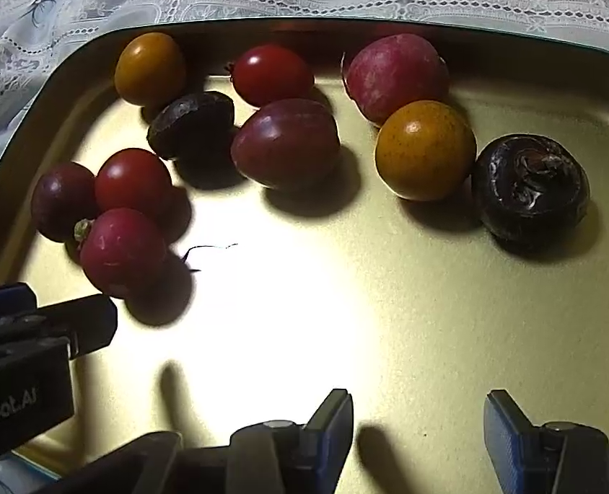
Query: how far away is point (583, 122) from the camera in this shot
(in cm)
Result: 20.7
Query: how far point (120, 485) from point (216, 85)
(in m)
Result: 0.227
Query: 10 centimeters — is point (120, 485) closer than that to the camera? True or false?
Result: True
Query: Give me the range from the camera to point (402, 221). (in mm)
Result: 211
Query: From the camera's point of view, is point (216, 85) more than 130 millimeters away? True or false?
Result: True
